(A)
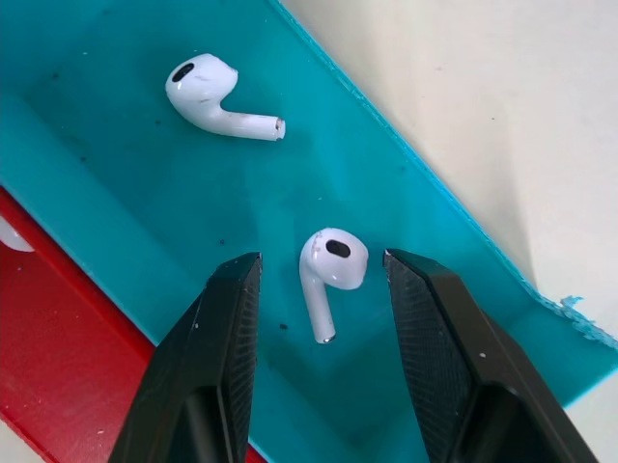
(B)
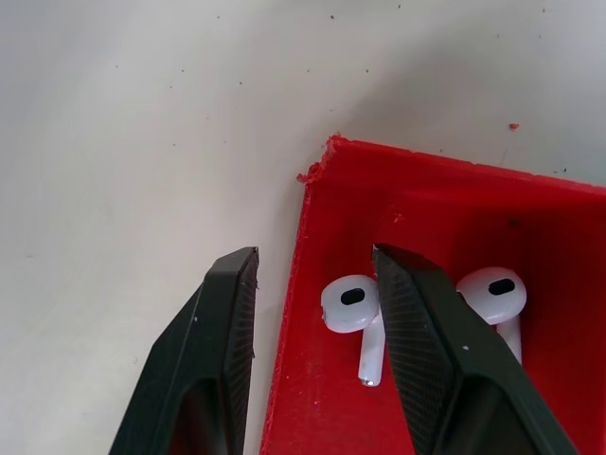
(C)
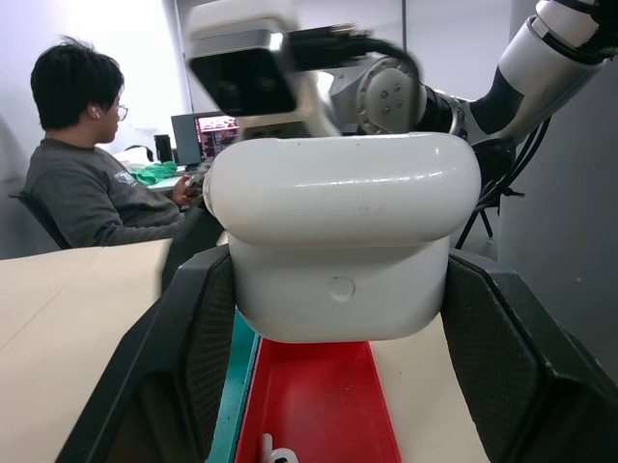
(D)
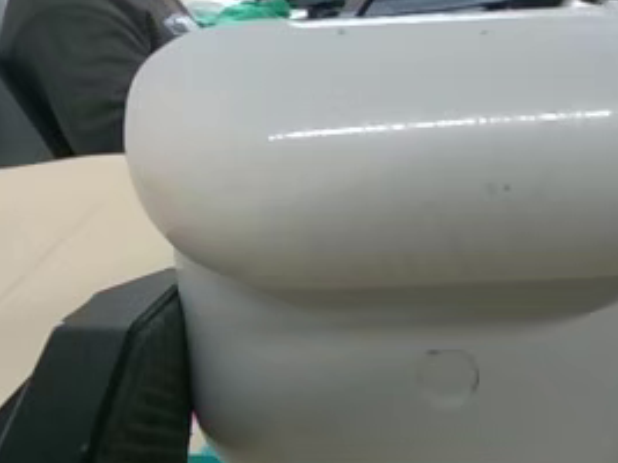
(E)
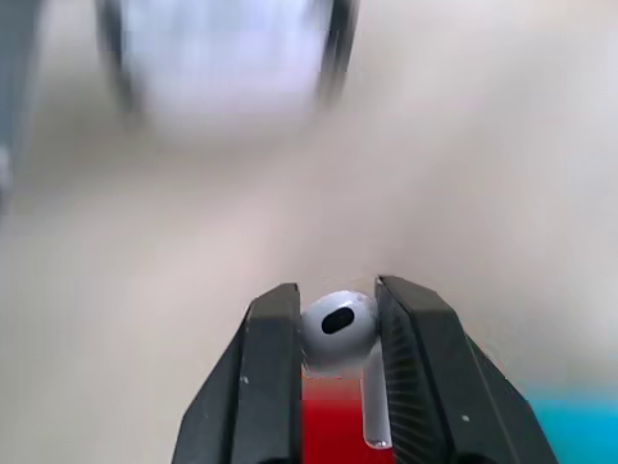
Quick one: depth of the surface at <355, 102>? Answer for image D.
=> 7.6 centimeters or so.
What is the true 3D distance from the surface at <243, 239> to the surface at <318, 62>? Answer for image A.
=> Looks like 5.6 centimeters.
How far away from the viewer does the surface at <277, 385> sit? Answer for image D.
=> Approximately 8.6 centimeters.
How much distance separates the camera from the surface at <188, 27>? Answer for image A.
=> Around 10.9 centimeters.
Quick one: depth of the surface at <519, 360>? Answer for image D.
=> Its depth is about 8.3 centimeters.
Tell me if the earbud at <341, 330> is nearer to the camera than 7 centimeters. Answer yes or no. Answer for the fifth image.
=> no
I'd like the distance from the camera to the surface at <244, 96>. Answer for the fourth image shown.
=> Somewhere near 7.8 centimeters.
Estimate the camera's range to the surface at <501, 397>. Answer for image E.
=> About 6.5 centimeters.
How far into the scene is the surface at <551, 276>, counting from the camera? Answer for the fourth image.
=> About 7.8 centimeters from the camera.
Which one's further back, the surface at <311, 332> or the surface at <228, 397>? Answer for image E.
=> Farther: the surface at <311, 332>
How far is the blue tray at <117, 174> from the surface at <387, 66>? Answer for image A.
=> They're about 8.8 centimeters apart.
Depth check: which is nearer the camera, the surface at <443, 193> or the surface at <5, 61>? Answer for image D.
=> The surface at <443, 193>, I think.
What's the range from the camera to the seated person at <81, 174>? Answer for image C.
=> 91.5 centimeters.
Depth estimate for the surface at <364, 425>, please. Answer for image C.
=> Approximately 24.3 centimeters.
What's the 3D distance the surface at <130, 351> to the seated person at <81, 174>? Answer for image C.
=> It comes to 100.8 centimeters.
